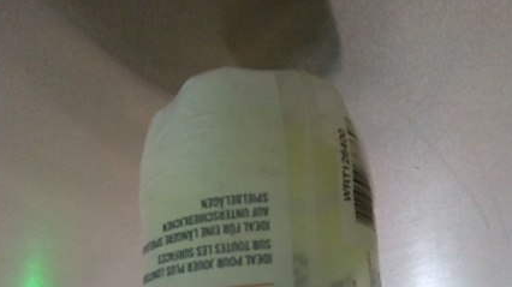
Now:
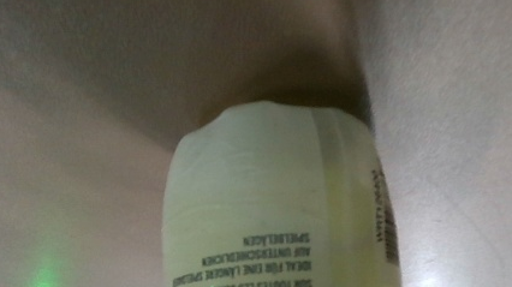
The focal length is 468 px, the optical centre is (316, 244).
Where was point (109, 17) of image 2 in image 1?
out of view
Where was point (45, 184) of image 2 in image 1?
[10, 127]
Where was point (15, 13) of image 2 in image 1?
out of view
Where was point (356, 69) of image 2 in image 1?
out of view
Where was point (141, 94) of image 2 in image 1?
[93, 5]
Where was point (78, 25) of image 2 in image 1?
out of view
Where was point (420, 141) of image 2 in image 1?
[386, 62]
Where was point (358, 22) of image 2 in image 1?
out of view
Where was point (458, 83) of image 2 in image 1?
out of view
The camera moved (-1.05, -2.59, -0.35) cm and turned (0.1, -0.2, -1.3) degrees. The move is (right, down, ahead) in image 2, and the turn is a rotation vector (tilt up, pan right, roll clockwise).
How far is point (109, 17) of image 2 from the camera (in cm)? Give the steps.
Same point in image 1: out of view, so can't triangulate
Estimated depth ≈ 10.9 cm
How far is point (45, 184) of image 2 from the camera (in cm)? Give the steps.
Same point in image 1: (10, 127)
Lens distortion: small
With the camera's turn undone = (10, 127) rotated by (-0.1, 0.2, 1.3) degrees = (15, 121)
Disparity in y = 121 - 184 = -63 px
Pixels from centre = 121 - 244 = -123 px
Depth = (focal length · move down - pixels from centre · move ahead) / disparity = (468 · (-2.59) - (-123) · (-0.35)) / (-63) = (-1212.12 - 43.05) / (-63) = -1255.17 / (-63) = 19.9 cm
